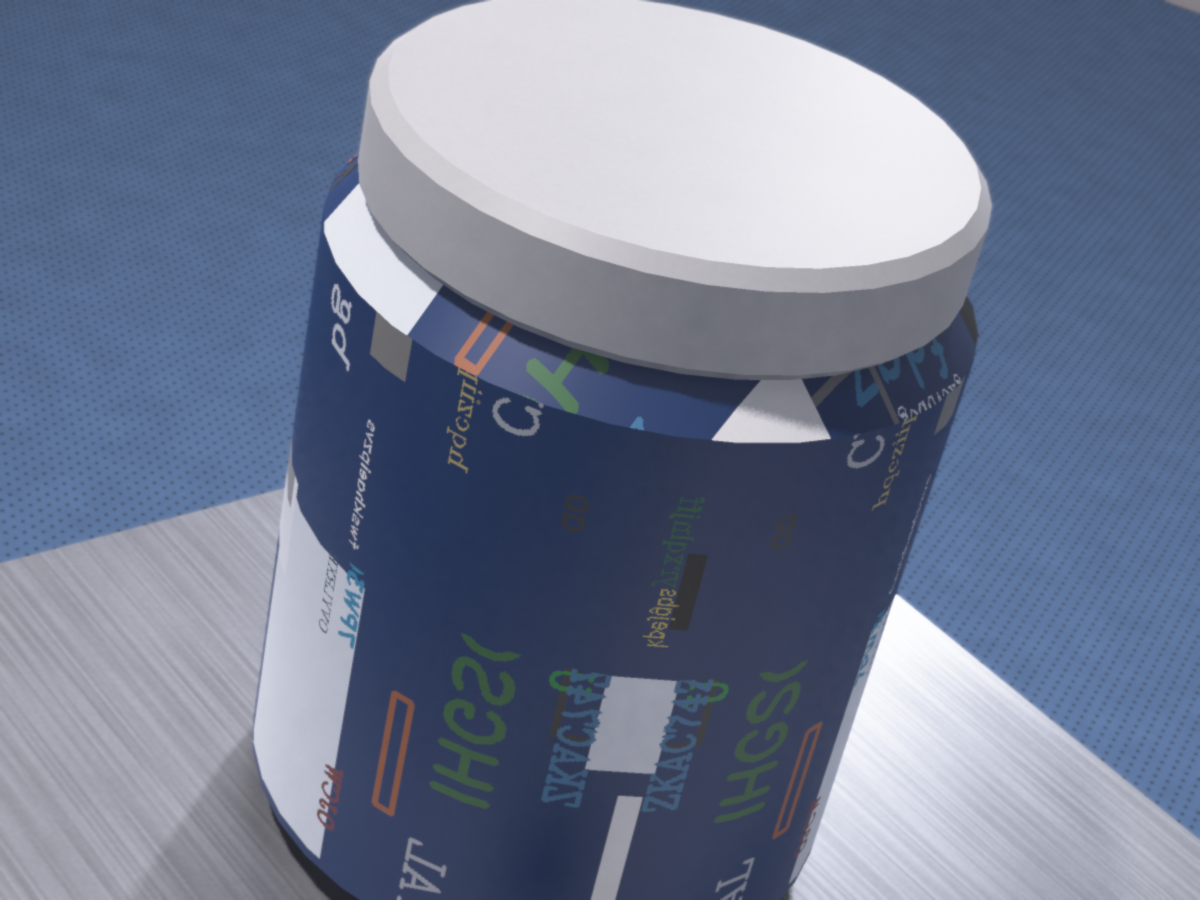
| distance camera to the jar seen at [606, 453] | 24.9 centimetres |
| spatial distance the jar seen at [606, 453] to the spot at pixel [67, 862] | 10.7 centimetres |
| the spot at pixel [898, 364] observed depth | 26.2 centimetres |
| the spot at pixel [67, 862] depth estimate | 30.0 centimetres |
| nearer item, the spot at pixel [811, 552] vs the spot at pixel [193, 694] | the spot at pixel [811, 552] |
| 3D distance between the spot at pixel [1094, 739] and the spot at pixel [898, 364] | 234.0 centimetres |
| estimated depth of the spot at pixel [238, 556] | 36.5 centimetres |
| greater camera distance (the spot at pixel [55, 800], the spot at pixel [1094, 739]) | the spot at pixel [1094, 739] |
